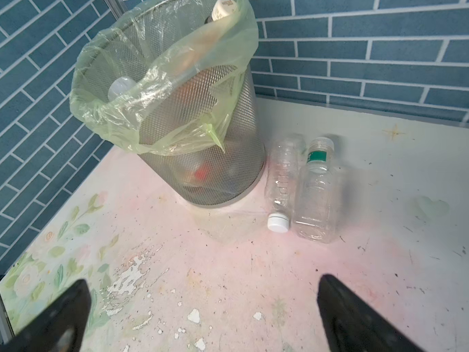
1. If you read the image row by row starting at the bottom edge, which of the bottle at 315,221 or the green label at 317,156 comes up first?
the bottle
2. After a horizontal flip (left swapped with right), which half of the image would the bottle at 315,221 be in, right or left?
left
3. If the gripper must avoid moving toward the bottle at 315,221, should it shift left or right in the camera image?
left
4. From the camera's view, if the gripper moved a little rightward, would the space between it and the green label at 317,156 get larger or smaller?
smaller
